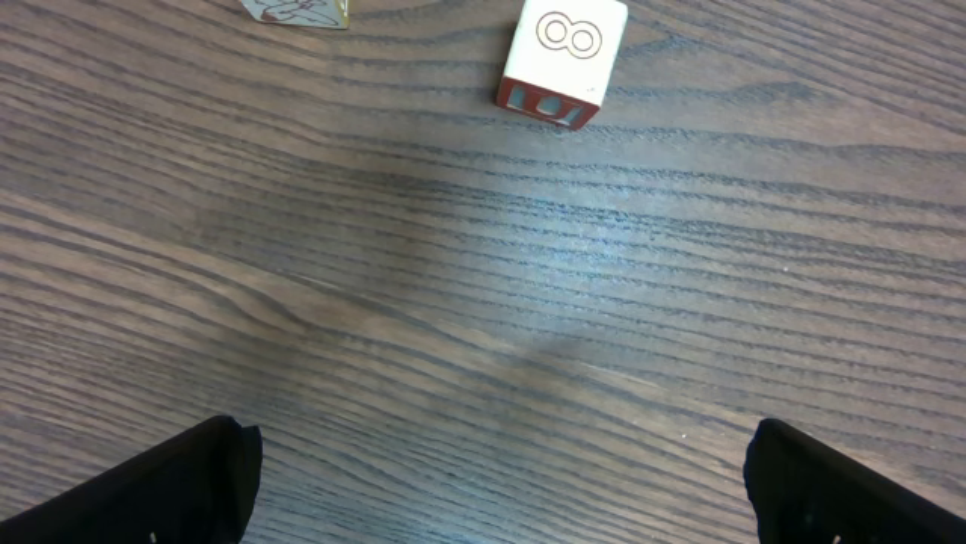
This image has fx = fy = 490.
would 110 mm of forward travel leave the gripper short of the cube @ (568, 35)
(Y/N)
N
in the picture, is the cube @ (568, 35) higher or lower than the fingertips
higher
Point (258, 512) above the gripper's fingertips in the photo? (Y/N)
N
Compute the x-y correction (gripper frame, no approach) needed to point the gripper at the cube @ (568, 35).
right: 24 mm and up: 72 mm
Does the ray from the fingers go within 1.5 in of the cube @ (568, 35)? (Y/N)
N
